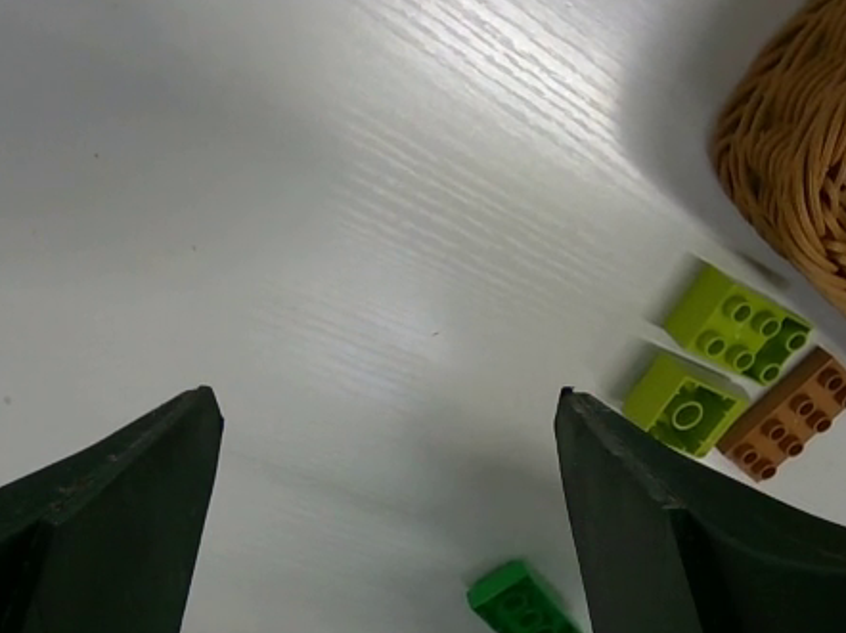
[request] If a sideways scanning beam hits the dark green brick seen at (525, 609) after the brown-orange brick seen at (791, 414), is it travelling toward the left or right? Format: JSON
[reply] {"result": "left"}
[request] Suppose a gust pushed the brown-orange brick seen at (791, 414) leftward in the camera's view. Would that bring it nearer to the dark green brick seen at (525, 609) side to side? Format: JSON
[reply] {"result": "yes"}
